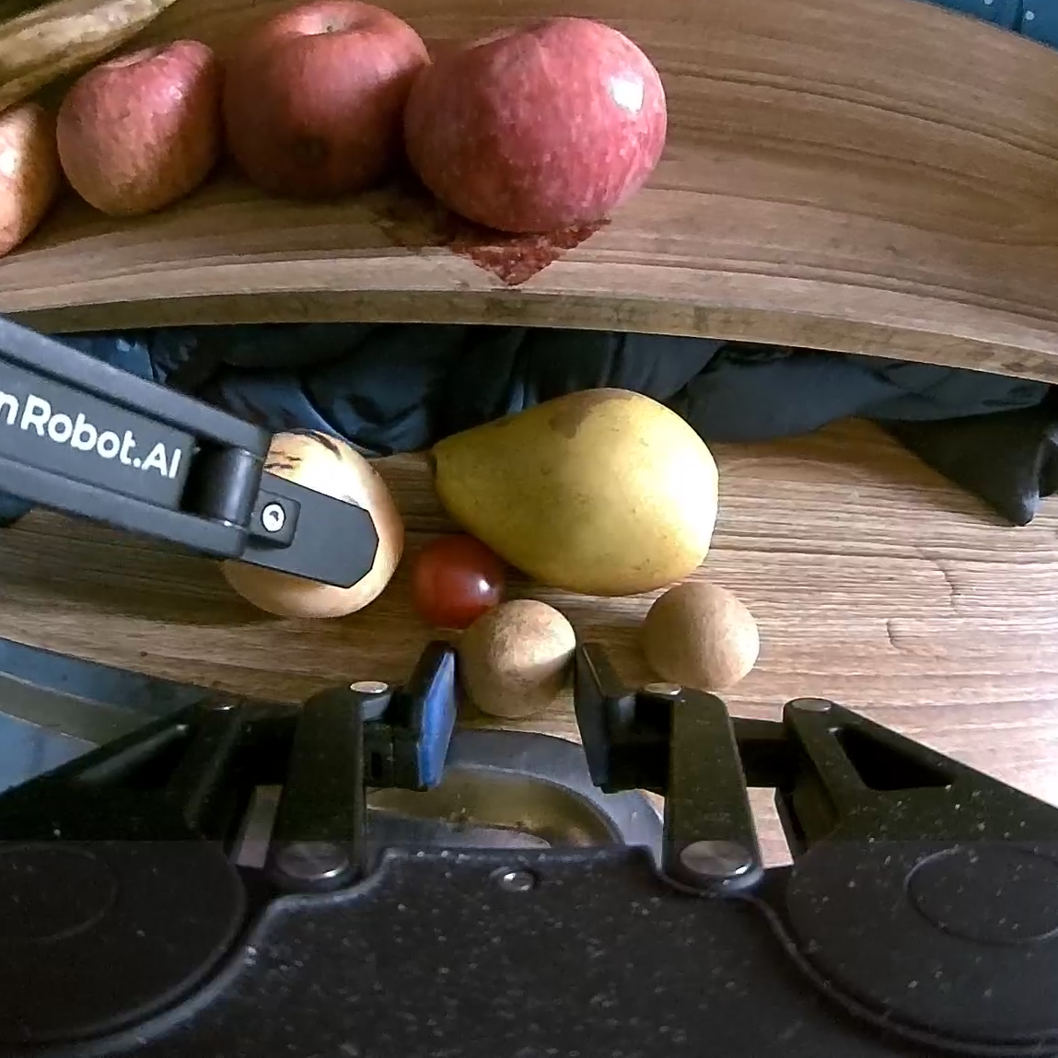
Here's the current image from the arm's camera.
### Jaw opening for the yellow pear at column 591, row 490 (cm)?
6.2 cm.

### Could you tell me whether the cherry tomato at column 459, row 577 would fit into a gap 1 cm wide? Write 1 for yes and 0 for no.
0

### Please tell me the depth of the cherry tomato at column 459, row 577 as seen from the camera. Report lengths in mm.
175 mm.

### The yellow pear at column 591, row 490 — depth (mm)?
157 mm.

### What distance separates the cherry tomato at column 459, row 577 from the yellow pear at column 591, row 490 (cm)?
4.2 cm.

